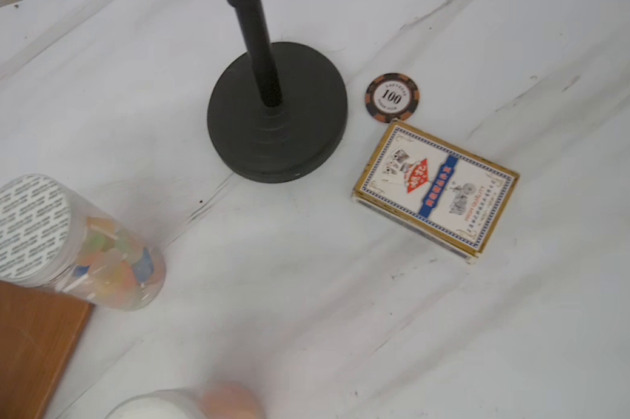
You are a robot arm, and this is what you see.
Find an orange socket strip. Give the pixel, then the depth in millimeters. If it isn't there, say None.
None
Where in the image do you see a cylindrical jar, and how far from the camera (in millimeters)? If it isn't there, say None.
(25,228), 203 mm
